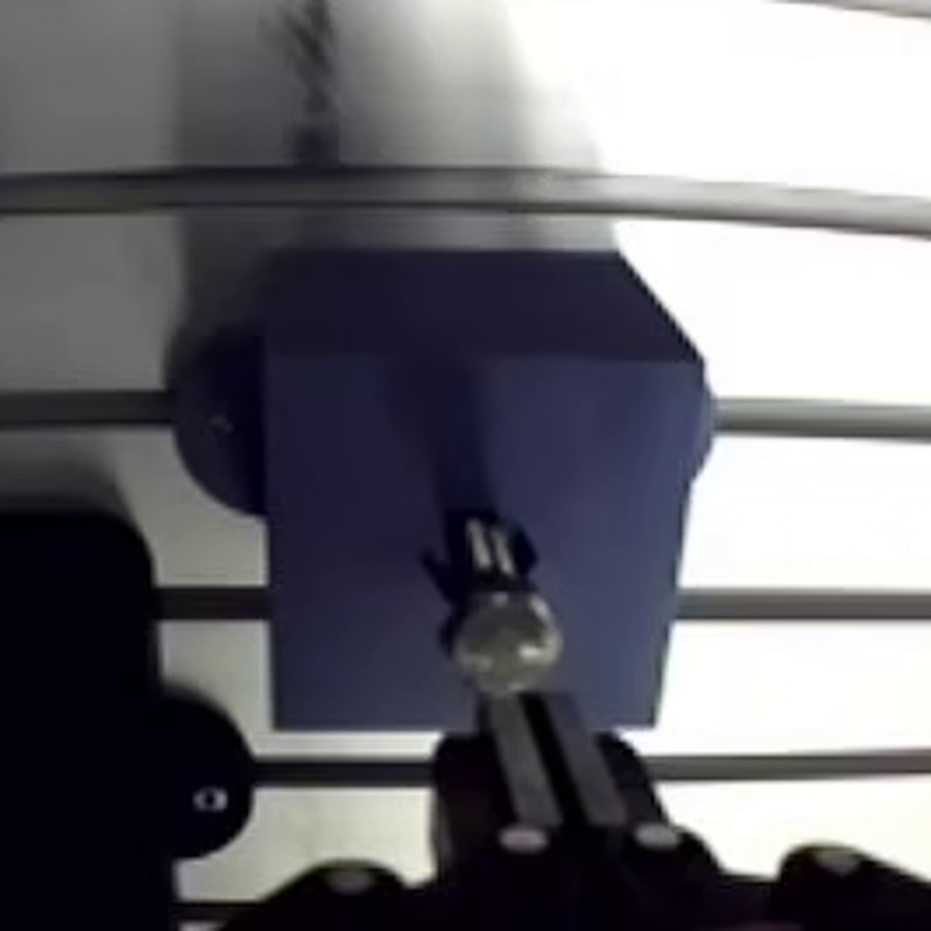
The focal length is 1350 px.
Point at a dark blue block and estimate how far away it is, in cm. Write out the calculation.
Position in the image: (481, 372)
Edges: (267, 490), (687, 490)
Size in the image = 687 - 267 = 420 px
Actual size ≈ 7.2 cm
Distance from the camera = focal length × actual size / size in the image = 1350 × 7.2 / 420 = 23.1 cm
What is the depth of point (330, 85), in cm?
25.8
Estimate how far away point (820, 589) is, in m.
0.319
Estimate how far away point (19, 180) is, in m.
0.274
